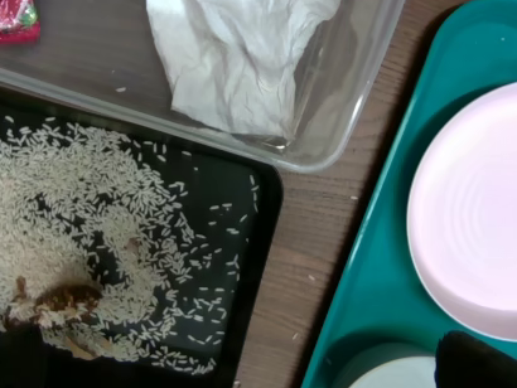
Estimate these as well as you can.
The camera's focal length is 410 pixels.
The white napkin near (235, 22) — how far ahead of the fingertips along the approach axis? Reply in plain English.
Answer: Along where the gripper points, the separation between its tips and the white napkin near (235, 22) is 208 millimeters.
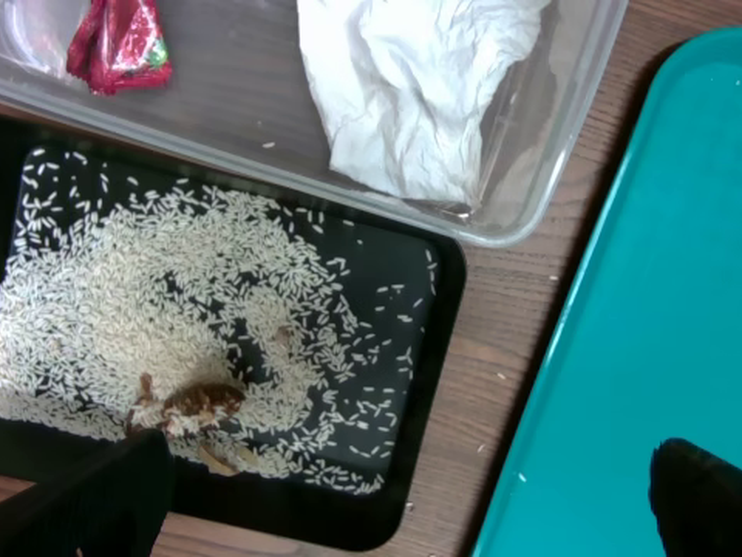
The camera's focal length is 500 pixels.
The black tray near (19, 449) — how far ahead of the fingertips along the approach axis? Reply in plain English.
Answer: Along where the gripper points, the separation between its tips and the black tray near (19, 449) is 156 millimeters.
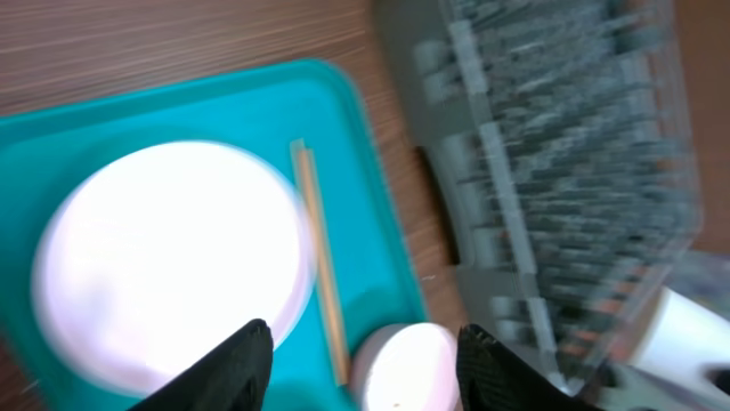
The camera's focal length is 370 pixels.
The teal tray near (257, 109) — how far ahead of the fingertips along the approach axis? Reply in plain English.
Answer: Along where the gripper points, the separation between its tips and the teal tray near (257, 109) is 258 millimeters.
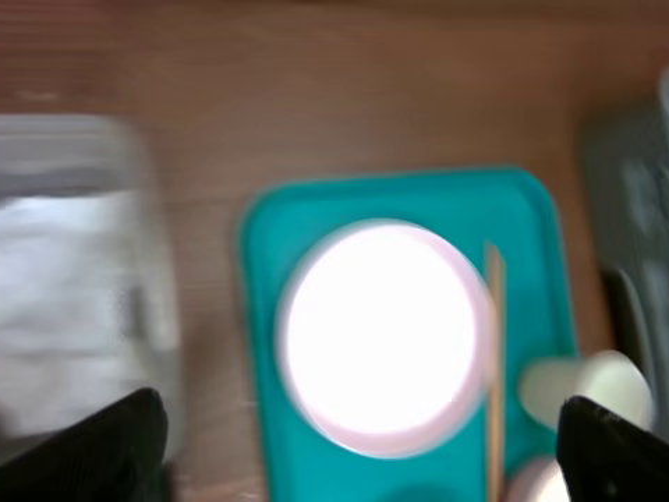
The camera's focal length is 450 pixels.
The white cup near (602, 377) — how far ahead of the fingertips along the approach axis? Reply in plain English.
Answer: Along where the gripper points, the separation between its tips and the white cup near (602, 377) is 210 millimeters.
